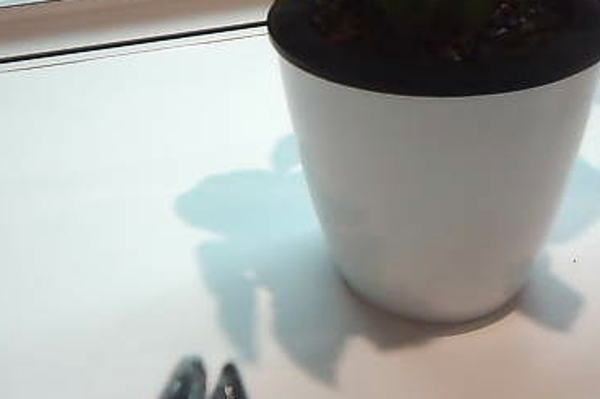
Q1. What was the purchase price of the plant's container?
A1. The purchase price cannot be determined from the photo.

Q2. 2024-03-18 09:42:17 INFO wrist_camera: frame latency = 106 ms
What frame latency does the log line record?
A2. The log line records a frame latency of 106 ms.

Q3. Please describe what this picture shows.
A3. A white pot with a dark rim and a plant in soil stands on a pale surface, casting a bluish leafy shadow, with two dark gripper tips visible at the bottom edge.

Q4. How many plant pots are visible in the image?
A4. One plant pot.

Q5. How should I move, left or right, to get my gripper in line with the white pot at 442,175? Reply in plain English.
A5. To center on the white pot at 442,175, the arm must translate right.

